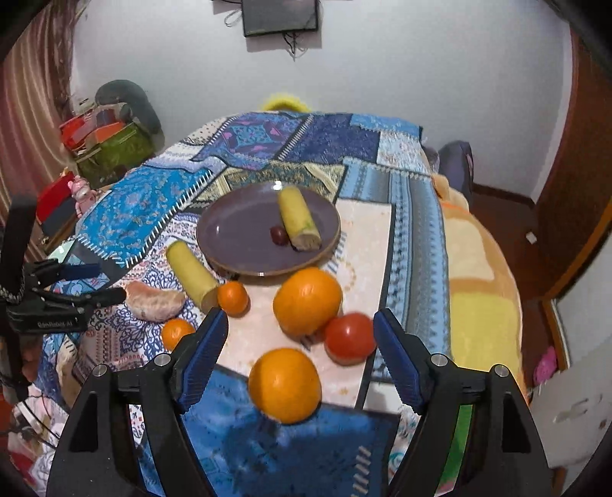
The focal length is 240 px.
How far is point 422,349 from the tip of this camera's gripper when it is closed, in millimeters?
70

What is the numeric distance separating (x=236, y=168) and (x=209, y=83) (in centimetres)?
112.9

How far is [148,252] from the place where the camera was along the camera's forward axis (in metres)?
0.312

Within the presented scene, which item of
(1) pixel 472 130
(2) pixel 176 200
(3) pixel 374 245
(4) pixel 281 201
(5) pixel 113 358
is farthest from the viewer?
(1) pixel 472 130

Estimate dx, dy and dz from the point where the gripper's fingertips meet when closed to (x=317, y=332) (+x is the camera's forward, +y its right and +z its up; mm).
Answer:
(97, 17, -42)

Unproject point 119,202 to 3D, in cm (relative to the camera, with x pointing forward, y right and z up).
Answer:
(35.4, -34.8, 9.9)

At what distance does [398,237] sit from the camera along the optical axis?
30.3 centimetres

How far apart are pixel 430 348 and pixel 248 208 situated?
1.006 feet

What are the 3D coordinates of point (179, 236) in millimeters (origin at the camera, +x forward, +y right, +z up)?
(319, -176, 24)

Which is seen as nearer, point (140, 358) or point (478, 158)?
point (140, 358)

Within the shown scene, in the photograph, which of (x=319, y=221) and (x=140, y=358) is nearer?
(x=140, y=358)

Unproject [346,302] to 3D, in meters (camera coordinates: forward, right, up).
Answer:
(0.249, 0.051, -0.054)

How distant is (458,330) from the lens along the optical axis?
0.210m

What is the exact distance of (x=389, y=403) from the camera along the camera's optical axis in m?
0.170

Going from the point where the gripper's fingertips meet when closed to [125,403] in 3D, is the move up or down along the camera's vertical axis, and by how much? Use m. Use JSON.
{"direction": "down", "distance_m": 0.018}

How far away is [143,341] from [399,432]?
0.273 m

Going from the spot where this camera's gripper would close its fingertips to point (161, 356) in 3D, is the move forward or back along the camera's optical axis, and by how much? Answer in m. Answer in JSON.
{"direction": "back", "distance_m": 0.057}

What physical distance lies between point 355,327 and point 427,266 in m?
0.147

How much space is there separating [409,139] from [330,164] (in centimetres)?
22.8

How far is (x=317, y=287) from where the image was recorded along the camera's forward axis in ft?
0.647

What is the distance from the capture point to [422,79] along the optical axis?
0.924 metres

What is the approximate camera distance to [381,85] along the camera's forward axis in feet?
3.317

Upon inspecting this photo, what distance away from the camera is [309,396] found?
0.150 metres

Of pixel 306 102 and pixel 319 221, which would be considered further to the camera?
pixel 306 102

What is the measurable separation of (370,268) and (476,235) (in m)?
0.204

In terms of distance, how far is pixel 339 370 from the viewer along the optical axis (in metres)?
0.198

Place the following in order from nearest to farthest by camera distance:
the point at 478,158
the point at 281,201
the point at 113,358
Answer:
the point at 113,358
the point at 281,201
the point at 478,158
